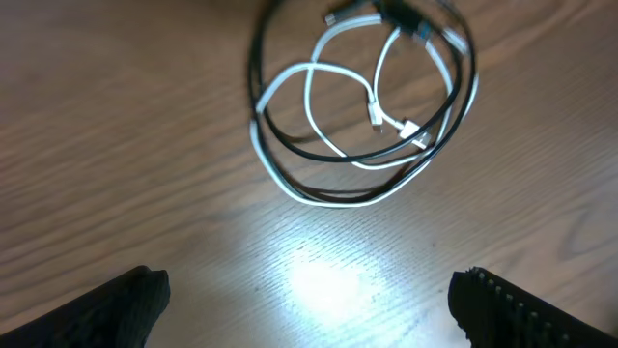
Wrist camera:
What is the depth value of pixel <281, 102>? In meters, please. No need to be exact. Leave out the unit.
0.25
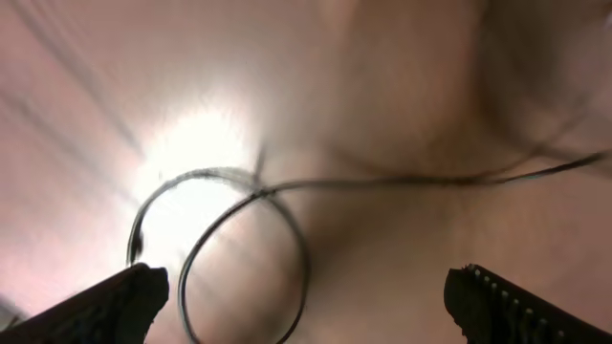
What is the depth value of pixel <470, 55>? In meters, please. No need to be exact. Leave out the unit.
0.23
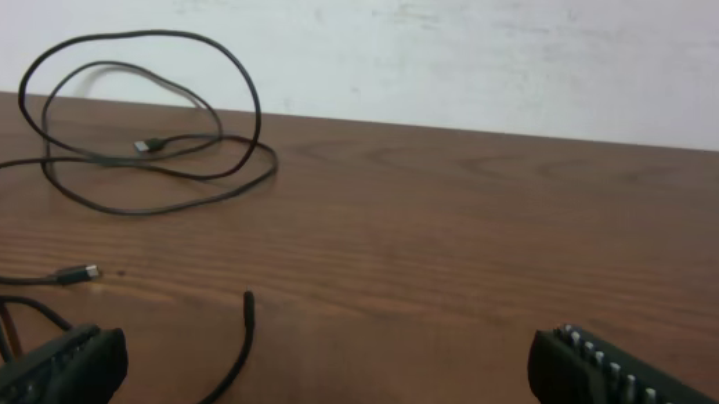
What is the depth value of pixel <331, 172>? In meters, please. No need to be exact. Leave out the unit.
0.49
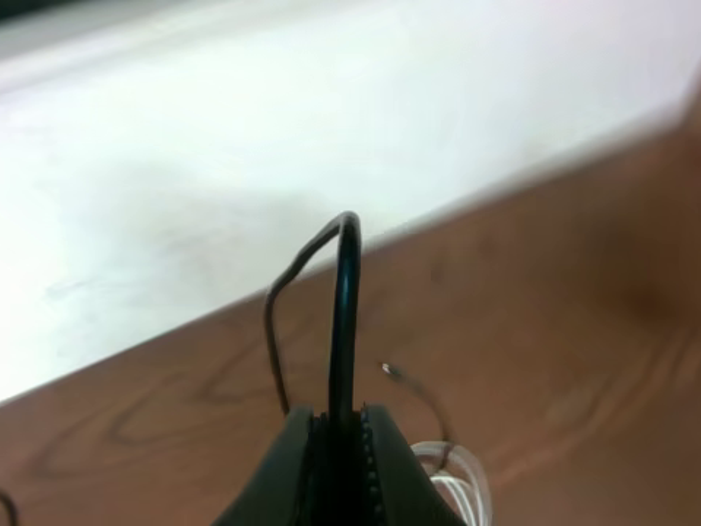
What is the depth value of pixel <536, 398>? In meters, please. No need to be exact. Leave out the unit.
0.54
